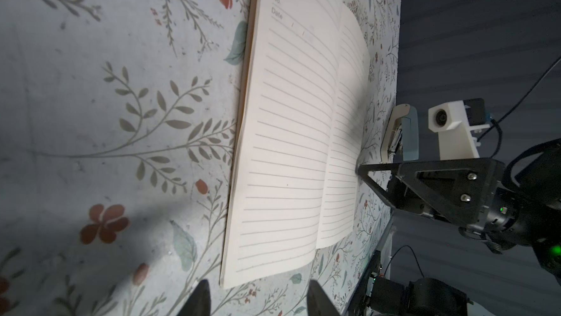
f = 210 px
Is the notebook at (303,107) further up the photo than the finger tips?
yes
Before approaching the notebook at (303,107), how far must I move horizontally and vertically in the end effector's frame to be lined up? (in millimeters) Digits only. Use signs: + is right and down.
39, -52
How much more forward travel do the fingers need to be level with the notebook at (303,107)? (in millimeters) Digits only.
122
